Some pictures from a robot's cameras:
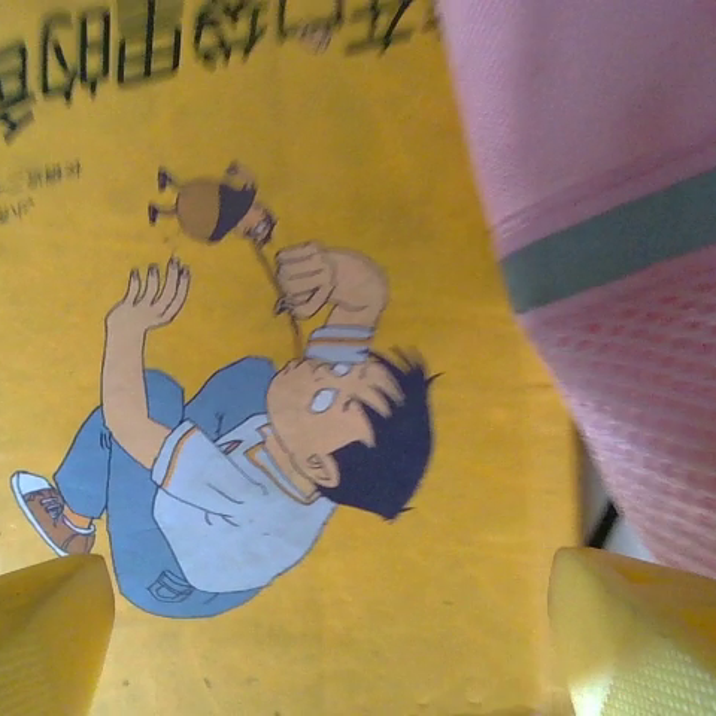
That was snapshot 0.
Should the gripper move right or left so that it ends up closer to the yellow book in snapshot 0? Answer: right
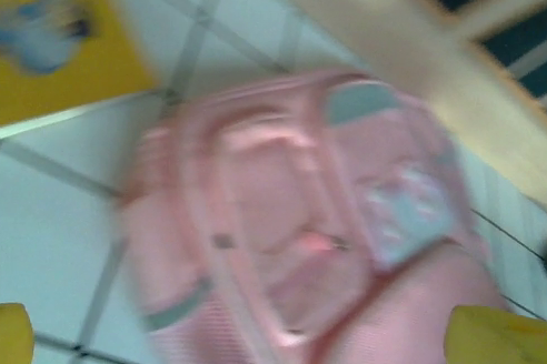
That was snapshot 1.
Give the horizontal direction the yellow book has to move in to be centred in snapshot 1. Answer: right
